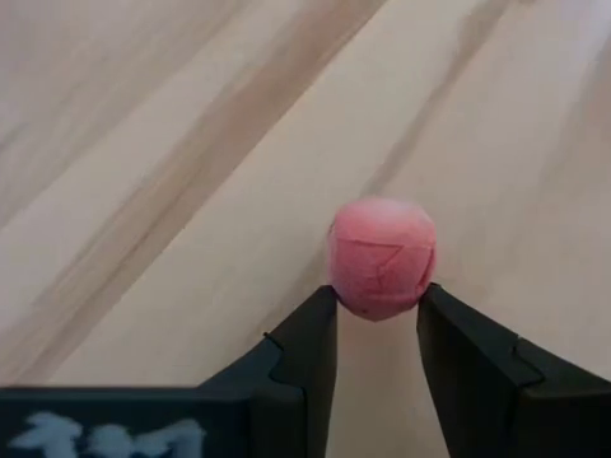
Let me know the depth of point <428, 269>.
A. 9.7 cm B. 5.7 cm

A

Is point <88, 48> further away from the camera than point <133, 274>?
A. No B. Yes

B

Of the two, point <545, 354> and point <302, 79>, which one is farther back?
A. point <545, 354> B. point <302, 79>

B

Say the depth of point <60, 41>.
A. 17.3 cm B. 31.1 cm

A

how far point <302, 79> from point <133, 274>
A. 9.7 cm B. 5.8 cm

A

Range to point <423, 274>?
A. 27.9 cm B. 9.6 cm C. 47.7 cm D. 16.4 cm

B

Give an estimate of the distance between point <60, 41> and point <428, 269>.
A. 10.6 cm B. 17.1 cm C. 6.5 cm

B

